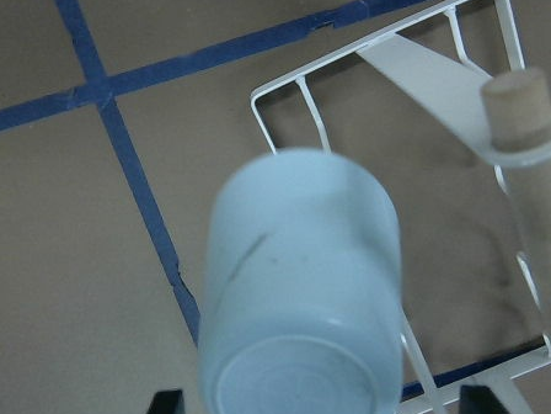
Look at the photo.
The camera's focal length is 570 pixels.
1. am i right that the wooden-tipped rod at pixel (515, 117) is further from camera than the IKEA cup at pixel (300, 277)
Nope.
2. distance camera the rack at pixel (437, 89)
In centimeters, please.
Roughly 17.8cm from the viewpoint.
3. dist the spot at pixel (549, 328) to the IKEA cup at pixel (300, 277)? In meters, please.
Approximately 0.066m.
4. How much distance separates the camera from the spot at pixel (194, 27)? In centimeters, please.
I'd say 27.8cm.
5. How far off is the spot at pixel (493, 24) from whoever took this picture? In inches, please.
I'd estimate 11.2in.
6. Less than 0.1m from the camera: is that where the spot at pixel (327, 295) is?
Nope.
